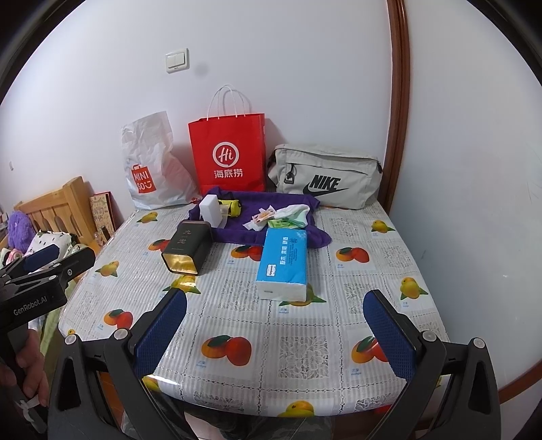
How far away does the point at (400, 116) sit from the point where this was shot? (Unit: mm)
584mm

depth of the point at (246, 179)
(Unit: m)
0.666m

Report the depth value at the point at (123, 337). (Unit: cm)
6.0cm

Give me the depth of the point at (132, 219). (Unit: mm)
612mm

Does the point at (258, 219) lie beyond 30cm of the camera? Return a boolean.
true

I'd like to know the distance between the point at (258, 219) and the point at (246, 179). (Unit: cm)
18.3cm

